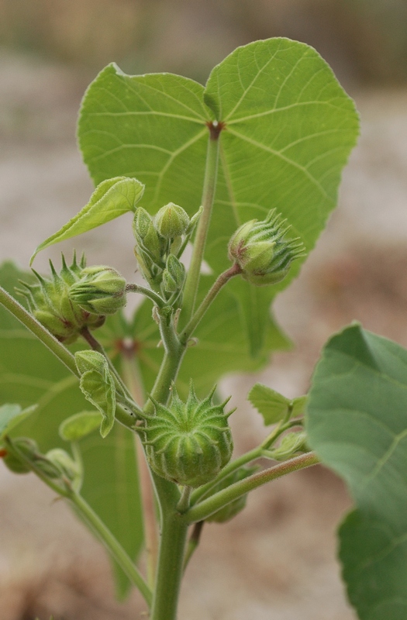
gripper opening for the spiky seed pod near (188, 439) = 2 centimeters.
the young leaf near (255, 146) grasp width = 7 centimeters.
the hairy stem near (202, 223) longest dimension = 5 centimeters.
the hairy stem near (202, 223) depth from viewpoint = 23 centimeters.
